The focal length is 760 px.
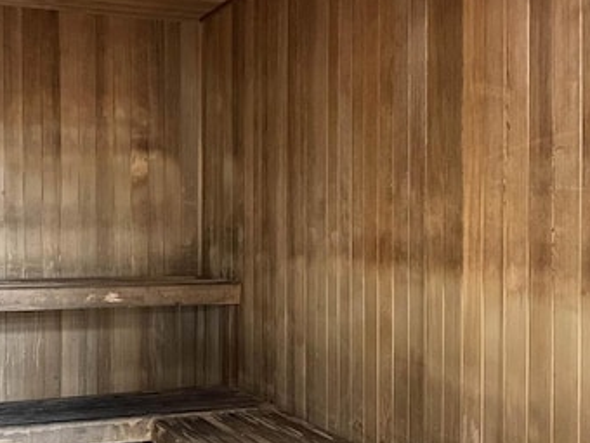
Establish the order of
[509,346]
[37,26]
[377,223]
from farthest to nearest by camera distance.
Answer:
[37,26], [377,223], [509,346]

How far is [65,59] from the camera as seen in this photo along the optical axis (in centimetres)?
349

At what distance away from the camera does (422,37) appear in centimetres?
217

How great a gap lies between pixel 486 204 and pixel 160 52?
223 centimetres

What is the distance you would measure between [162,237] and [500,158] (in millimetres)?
2122

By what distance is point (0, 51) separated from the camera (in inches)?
132

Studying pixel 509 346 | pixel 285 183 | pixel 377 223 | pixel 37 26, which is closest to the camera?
pixel 509 346

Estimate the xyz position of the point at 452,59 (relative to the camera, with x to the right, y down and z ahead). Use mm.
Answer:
(409, -425, 2067)

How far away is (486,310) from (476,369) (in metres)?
0.16

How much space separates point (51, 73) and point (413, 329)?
7.11ft

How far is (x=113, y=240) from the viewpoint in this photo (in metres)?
3.59

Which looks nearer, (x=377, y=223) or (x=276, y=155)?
(x=377, y=223)

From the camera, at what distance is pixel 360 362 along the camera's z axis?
2470mm

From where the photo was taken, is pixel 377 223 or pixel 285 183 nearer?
pixel 377 223

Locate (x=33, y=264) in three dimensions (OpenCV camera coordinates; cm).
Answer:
(-121, 20, 341)

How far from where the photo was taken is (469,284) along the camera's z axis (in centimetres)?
202

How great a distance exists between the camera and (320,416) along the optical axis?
8.86 feet

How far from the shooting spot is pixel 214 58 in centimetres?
358

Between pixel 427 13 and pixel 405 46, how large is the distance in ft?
0.40

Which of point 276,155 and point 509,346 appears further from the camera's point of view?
point 276,155

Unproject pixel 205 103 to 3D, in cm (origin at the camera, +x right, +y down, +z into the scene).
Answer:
(-44, -58, 368)

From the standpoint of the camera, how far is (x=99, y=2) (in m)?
3.38

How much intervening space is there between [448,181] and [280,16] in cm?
119
